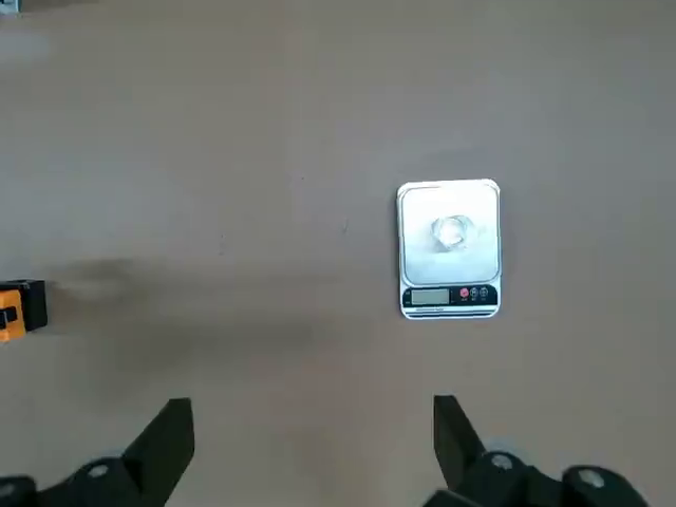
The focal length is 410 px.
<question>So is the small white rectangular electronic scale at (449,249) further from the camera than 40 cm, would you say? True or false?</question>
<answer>true</answer>
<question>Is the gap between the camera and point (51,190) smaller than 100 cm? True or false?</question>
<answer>true</answer>
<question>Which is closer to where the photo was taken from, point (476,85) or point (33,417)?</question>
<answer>point (476,85)</answer>
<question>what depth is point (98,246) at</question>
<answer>65.6 cm</answer>
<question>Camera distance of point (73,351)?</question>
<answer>67.6 cm</answer>
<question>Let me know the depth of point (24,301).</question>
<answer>63.9 cm</answer>
